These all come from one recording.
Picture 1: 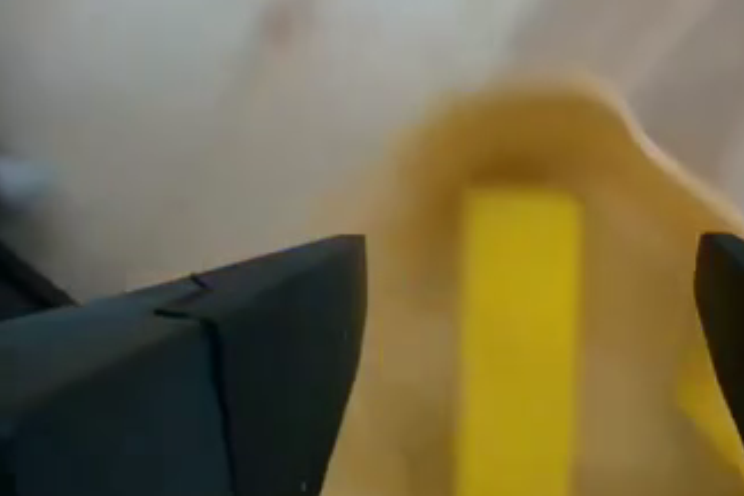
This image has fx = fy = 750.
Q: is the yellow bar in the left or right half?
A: right
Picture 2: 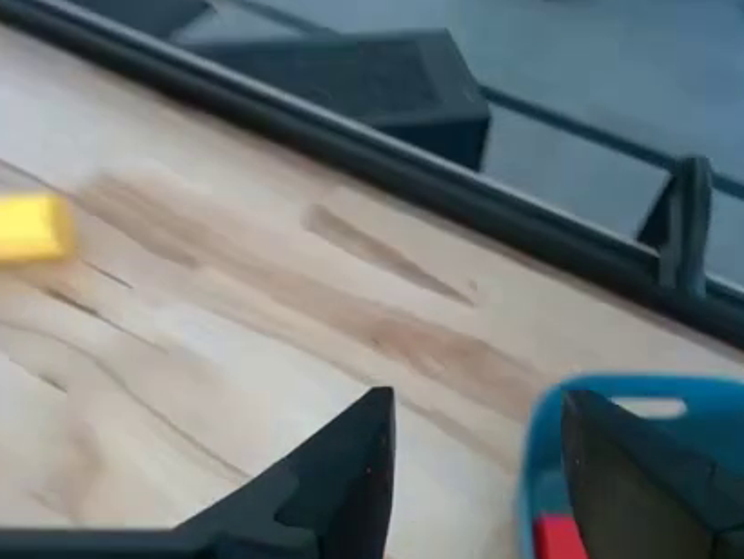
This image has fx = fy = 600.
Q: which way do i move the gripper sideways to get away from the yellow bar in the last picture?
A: right
